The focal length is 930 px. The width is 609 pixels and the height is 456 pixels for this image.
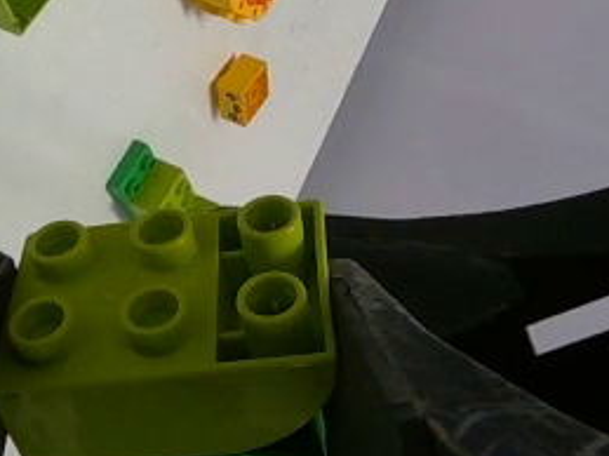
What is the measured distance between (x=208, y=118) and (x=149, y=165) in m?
0.080

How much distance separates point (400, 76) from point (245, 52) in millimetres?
323

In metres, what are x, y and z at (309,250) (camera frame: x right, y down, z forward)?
(0.000, 0.003, 0.138)

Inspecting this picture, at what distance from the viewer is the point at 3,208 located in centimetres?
41.8

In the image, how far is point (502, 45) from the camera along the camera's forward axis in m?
0.882

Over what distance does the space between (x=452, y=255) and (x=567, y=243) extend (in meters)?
0.027

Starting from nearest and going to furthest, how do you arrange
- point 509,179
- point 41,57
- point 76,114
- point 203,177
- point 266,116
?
point 41,57 → point 76,114 → point 203,177 → point 266,116 → point 509,179

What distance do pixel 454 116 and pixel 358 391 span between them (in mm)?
783

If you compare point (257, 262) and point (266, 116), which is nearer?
point (257, 262)

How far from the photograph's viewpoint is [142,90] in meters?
0.495

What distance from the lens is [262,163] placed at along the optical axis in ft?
2.339

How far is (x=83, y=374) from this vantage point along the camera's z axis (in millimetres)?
121

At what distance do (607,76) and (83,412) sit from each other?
2.659ft

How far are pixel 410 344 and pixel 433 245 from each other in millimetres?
92

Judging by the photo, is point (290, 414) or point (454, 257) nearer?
point (290, 414)

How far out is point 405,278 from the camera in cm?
19.6

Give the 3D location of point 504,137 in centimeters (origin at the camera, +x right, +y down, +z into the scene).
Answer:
(18.1, -8.4, 86.5)

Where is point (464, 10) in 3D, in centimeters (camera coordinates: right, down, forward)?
(15.2, -20.9, 89.6)

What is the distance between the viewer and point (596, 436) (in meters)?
0.082

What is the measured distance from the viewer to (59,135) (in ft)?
1.441

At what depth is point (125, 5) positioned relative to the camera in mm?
445

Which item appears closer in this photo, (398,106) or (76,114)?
(76,114)

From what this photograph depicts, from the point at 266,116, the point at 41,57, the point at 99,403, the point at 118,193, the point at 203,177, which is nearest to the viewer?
the point at 99,403
